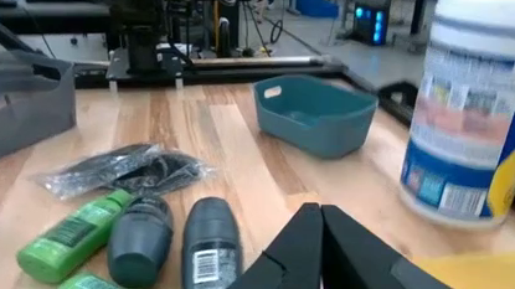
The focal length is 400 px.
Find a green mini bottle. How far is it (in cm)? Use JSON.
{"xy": [56, 253], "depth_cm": 28.7}
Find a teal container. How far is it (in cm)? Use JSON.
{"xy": [310, 106], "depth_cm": 59.0}
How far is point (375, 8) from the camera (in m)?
5.126
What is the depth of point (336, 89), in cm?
55.7
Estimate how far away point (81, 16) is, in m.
0.991
